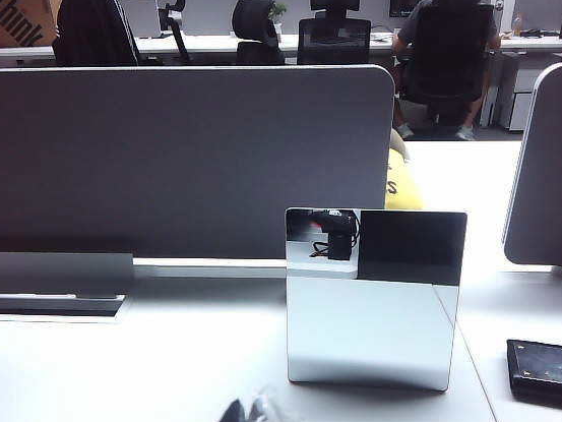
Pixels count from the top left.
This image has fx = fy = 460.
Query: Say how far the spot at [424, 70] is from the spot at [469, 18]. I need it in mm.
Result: 412mm
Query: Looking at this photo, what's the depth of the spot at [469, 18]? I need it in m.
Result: 2.952m
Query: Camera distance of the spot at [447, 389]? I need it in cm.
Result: 56.1cm
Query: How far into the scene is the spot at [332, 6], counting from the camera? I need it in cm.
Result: 288.6cm
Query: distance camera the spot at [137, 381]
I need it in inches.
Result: 23.3in
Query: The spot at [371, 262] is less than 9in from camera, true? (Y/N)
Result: N
